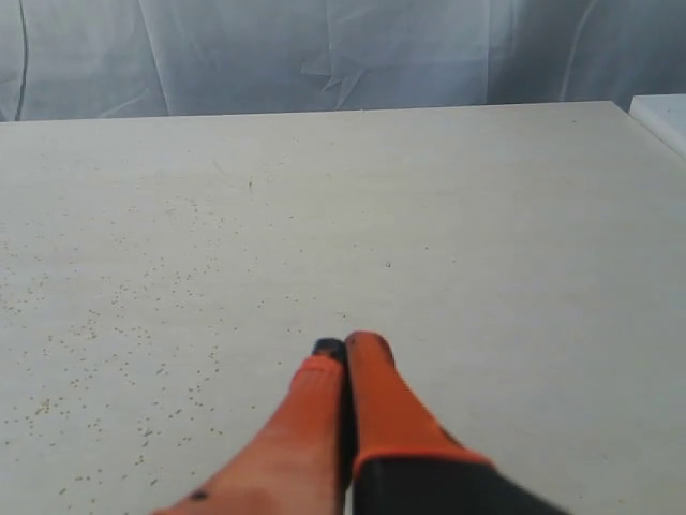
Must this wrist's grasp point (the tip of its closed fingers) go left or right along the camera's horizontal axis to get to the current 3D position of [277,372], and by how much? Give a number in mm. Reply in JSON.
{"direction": "left", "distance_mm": 42}

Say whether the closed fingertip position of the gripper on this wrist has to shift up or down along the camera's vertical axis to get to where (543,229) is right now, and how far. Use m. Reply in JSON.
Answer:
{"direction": "up", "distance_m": 0.039}

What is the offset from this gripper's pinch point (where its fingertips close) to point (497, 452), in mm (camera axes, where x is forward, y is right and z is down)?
(169, 83, 84)

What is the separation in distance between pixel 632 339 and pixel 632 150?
294 millimetres

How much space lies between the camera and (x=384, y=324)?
1.203 feet

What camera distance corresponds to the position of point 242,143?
604 millimetres

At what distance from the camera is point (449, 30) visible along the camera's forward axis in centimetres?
72.6

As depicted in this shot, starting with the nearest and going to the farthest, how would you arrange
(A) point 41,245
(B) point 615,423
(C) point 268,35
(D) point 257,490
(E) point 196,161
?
(D) point 257,490, (B) point 615,423, (A) point 41,245, (E) point 196,161, (C) point 268,35

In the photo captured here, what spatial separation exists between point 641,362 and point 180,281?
0.33m

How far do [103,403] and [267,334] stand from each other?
10.7 cm

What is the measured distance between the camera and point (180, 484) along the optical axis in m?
0.28

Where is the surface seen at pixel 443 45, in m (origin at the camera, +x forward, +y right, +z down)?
(0.737, 0.141, -0.264)

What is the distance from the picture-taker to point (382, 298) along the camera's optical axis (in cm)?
38.9

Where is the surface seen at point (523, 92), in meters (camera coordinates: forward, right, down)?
(0.776, 0.265, -0.208)

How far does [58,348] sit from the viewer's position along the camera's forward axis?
0.36 m

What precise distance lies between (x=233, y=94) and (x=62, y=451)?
0.59m

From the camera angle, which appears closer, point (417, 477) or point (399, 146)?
point (417, 477)

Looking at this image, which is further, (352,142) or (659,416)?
(352,142)

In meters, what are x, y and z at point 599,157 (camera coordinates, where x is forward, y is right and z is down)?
(0.559, 0.271, -0.082)

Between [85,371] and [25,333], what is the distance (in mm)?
65

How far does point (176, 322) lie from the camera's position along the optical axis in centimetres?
37.2

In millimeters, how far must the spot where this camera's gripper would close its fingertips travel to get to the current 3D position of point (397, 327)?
249

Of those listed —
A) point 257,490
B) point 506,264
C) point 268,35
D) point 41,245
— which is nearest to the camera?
point 257,490

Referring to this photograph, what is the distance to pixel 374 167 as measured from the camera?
550 mm

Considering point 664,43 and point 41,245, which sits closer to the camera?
point 41,245

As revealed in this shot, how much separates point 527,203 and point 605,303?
0.441ft

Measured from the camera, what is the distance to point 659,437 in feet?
0.96
